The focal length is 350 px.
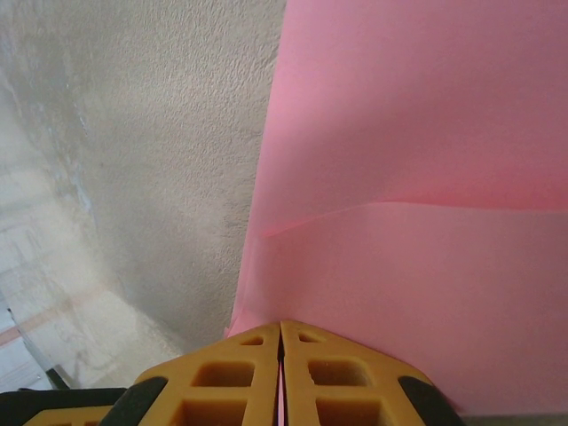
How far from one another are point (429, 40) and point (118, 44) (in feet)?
0.28

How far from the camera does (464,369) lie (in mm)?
59

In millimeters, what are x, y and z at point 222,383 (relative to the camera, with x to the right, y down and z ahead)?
(-13, 36, 73)

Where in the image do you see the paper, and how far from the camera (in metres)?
(408, 177), 0.056 metres

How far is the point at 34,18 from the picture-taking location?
0.402 ft

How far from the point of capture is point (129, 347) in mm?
199

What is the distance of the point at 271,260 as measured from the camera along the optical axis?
8.4 centimetres

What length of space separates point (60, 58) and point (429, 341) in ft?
0.46

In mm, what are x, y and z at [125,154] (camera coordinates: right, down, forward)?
(-52, -19, 116)

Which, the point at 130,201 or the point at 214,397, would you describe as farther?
the point at 130,201

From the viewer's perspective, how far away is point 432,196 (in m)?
0.05

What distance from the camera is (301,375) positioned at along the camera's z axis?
0.211 ft

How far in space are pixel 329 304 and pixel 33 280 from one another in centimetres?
35.9

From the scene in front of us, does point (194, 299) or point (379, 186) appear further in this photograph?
point (194, 299)

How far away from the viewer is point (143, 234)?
13.0 centimetres

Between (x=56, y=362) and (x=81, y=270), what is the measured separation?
36.2 centimetres

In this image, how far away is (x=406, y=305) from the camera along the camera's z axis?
6.3 centimetres

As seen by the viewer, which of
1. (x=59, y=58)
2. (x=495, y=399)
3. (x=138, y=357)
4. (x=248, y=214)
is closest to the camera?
(x=495, y=399)
